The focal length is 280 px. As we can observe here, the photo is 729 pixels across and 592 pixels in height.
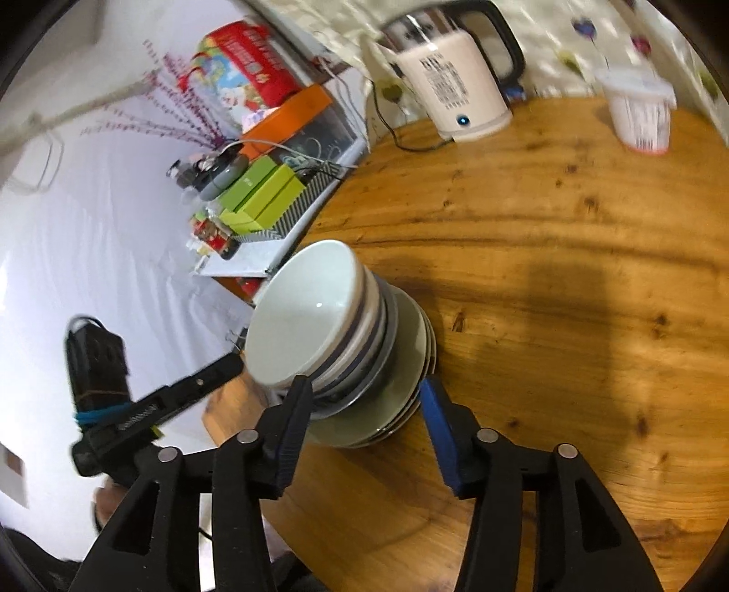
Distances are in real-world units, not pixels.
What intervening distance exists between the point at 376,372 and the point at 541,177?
0.926 ft

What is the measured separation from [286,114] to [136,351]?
1059 millimetres

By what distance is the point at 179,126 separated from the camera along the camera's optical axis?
0.679 metres

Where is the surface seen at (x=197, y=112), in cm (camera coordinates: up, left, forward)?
(67.8, 57.8, 65.8)

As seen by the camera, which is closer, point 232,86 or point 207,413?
point 207,413

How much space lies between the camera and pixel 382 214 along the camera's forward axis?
15.01 inches

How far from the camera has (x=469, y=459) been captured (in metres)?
0.069

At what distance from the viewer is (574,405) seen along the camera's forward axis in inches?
5.30

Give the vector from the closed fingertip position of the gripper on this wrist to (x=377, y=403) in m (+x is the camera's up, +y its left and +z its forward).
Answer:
(-0.029, -0.008, 0.057)

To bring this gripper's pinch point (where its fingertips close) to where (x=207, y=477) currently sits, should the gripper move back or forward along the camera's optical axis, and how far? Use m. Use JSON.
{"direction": "back", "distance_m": 0.068}

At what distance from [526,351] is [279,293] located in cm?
19.8

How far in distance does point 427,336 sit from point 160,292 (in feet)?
3.759

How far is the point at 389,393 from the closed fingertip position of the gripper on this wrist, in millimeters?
62

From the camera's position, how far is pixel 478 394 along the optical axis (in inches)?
7.13

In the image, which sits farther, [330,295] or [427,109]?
[427,109]

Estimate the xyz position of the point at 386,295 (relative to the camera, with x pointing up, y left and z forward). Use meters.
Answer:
(0.008, -0.015, 0.188)

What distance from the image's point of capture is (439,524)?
0.463ft

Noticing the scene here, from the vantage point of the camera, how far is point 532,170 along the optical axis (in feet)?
0.851

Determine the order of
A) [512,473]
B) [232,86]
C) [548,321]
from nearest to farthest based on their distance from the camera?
[512,473]
[548,321]
[232,86]

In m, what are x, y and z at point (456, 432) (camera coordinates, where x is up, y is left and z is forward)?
(-0.038, -0.028, 0.077)

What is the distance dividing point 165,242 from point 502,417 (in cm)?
121.6

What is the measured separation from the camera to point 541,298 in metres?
0.187

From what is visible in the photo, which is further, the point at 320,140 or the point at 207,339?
the point at 207,339

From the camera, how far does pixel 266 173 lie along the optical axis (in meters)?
0.542

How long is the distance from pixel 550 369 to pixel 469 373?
61 mm

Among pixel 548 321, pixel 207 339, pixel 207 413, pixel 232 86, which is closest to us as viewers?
pixel 548 321

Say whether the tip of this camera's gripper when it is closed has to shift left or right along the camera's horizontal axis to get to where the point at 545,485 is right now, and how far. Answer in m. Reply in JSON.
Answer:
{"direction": "right", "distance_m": 0.052}
